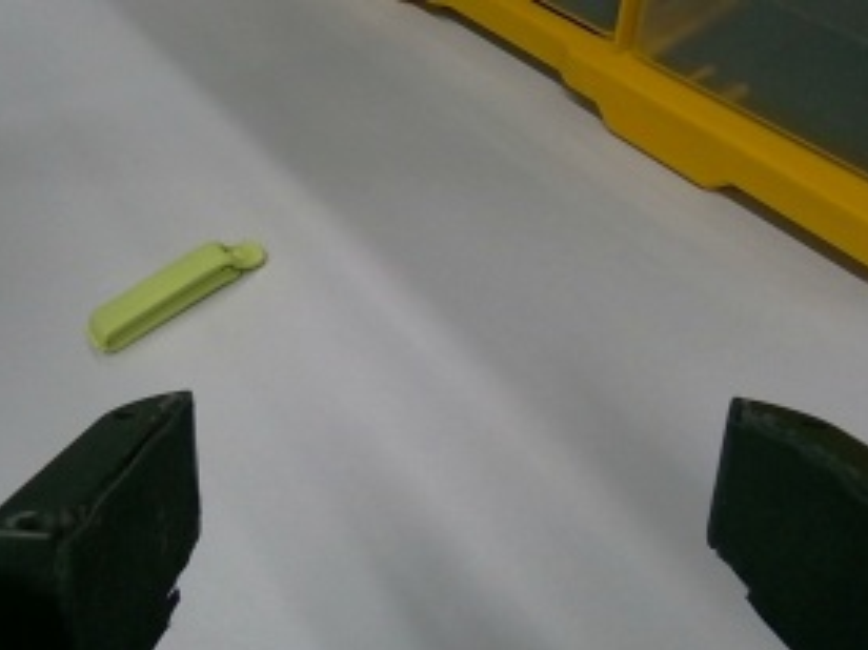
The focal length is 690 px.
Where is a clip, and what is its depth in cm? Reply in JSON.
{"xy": [172, 295], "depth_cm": 23.7}
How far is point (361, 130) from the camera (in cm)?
29.4
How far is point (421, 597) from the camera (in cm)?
17.8
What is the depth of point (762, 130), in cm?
23.3
